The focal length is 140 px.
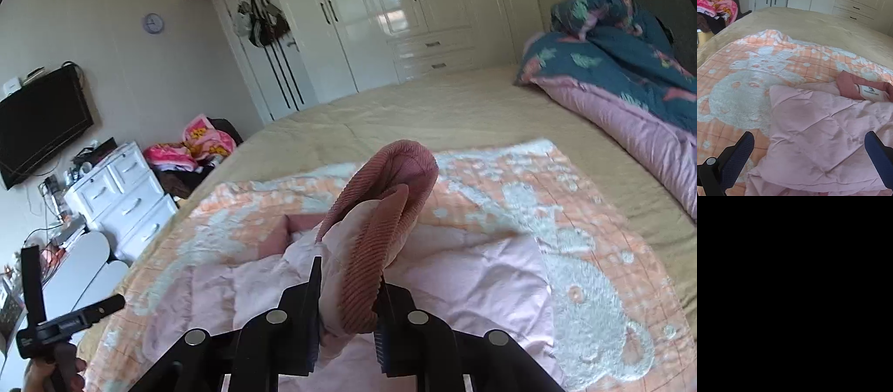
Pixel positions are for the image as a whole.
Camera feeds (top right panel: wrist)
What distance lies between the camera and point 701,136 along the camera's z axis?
0.230m

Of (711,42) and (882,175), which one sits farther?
(711,42)

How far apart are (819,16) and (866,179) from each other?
135.5 centimetres

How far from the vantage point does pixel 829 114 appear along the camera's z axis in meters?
0.237

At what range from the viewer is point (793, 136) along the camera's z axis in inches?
8.35

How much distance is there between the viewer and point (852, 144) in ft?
0.644

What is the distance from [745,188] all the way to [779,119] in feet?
0.463

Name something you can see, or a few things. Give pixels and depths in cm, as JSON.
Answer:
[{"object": "dusty-rose ribbed collar", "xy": [878, 85], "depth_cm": 39.5}, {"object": "pale pink quilted jacket", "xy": [826, 132], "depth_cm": 21.4}]

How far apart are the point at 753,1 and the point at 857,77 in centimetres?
324.4

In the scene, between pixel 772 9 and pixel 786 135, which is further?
pixel 772 9

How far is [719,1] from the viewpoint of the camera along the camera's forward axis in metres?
1.298

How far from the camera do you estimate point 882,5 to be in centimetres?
165.9

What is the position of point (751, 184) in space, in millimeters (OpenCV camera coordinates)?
(-72, 137, 177)

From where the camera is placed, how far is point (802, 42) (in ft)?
1.905

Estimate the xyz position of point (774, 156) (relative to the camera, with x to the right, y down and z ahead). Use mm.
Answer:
(-32, 86, 188)

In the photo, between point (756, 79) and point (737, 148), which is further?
point (756, 79)

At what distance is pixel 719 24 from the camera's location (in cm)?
116.9

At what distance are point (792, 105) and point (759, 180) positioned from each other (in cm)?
14.3
